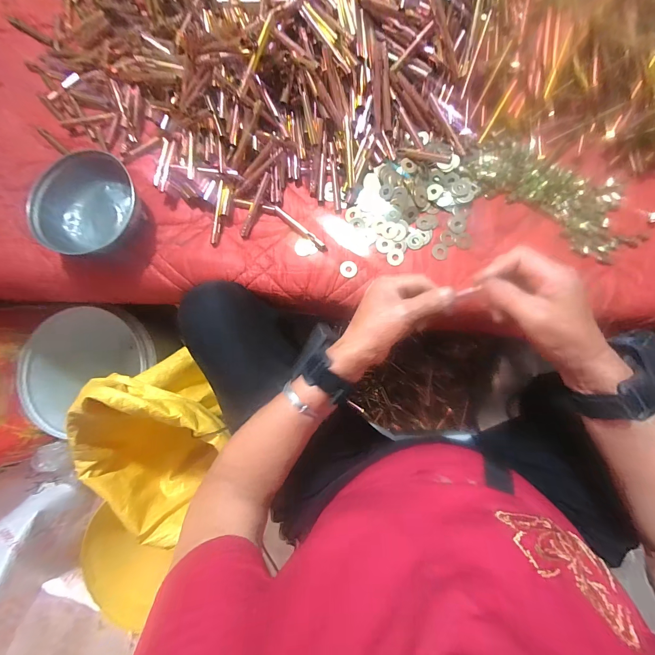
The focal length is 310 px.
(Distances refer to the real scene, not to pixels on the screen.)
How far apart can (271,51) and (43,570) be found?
1100 mm

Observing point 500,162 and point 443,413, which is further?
point 443,413

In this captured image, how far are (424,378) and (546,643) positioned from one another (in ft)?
1.864

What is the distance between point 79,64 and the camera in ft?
1.528

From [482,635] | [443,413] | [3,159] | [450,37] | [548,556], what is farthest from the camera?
[443,413]

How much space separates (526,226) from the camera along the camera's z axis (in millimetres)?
398

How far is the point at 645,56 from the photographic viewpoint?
367 mm

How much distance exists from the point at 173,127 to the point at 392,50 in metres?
0.312

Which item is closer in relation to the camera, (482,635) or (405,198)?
(482,635)

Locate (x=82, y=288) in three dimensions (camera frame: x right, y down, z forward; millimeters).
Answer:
(-376, -60, 471)

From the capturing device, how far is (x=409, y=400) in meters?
0.735

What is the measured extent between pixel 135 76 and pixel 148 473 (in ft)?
2.127

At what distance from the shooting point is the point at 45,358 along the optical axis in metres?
0.686

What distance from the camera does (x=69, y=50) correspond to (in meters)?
0.479

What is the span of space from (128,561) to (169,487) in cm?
27.9

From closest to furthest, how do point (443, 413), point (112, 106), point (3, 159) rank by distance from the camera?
point (112, 106), point (3, 159), point (443, 413)

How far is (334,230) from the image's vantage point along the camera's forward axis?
0.416m

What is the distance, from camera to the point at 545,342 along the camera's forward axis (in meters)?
0.275

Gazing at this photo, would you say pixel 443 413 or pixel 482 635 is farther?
pixel 443 413

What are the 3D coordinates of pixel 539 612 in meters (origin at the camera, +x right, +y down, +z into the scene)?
(0.129, 0.174, 0.187)

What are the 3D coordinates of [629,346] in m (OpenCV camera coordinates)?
(0.282, 0.018, 0.286)

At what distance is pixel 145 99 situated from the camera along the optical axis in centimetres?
44.6

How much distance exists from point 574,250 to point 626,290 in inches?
3.07
